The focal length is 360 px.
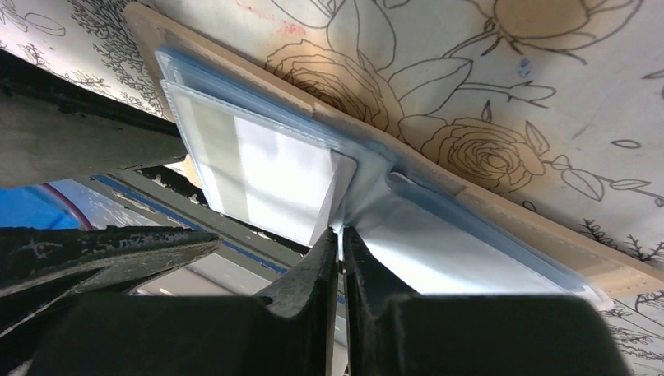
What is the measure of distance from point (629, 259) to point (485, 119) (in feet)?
0.183

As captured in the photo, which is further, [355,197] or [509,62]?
[355,197]

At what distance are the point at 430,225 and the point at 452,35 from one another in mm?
57

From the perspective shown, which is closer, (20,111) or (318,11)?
(318,11)

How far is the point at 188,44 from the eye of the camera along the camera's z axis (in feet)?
0.313

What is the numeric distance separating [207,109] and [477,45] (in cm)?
7.6

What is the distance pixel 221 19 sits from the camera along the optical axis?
0.283ft

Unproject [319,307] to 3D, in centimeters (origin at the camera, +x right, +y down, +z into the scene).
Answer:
(-0.3, 3.0, 8.8)

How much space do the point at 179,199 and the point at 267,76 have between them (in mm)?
178

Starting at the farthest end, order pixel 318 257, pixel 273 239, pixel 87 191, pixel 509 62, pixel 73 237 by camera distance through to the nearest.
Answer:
pixel 87 191 → pixel 273 239 → pixel 318 257 → pixel 73 237 → pixel 509 62

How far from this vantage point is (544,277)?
100mm

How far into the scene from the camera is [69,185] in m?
0.393

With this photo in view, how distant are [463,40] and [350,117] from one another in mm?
35

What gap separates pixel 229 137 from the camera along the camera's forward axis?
0.372ft

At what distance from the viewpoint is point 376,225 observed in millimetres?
123

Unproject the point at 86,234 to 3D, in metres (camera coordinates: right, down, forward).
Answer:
(-0.060, 0.011, 0.087)

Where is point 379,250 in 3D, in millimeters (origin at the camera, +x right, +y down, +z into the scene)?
(18, 24, 137)

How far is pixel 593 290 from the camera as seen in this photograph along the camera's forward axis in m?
0.101

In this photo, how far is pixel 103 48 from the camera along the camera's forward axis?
12.3cm

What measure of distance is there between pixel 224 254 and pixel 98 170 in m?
0.207

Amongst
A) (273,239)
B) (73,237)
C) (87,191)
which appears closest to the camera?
(73,237)

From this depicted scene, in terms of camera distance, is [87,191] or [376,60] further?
[87,191]

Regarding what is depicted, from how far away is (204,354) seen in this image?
0.103ft
